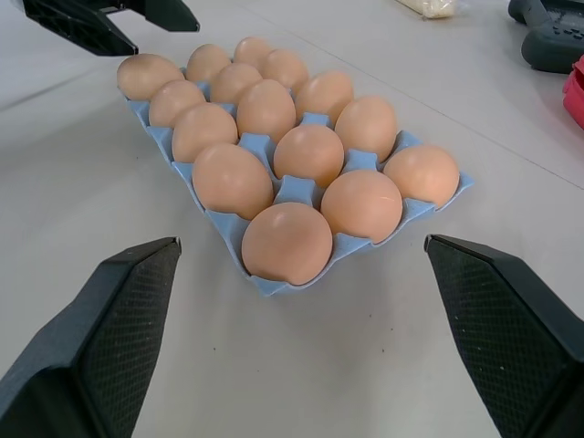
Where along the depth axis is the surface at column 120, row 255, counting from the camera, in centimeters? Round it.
8 centimeters
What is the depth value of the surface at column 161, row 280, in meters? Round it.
0.09 meters
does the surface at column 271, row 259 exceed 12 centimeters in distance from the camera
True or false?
true
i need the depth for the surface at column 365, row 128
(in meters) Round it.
0.23 meters
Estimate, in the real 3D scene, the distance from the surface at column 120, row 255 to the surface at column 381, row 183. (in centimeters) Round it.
13 centimeters
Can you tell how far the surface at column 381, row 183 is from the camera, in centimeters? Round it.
18 centimeters
